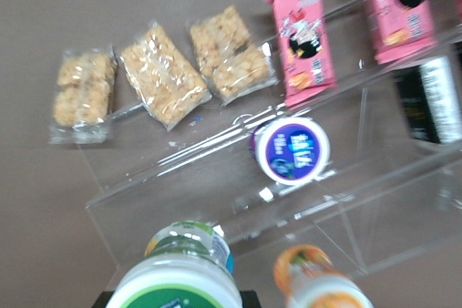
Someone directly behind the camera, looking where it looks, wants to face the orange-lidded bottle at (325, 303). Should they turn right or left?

Right.

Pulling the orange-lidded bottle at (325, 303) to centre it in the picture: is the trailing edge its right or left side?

Right.

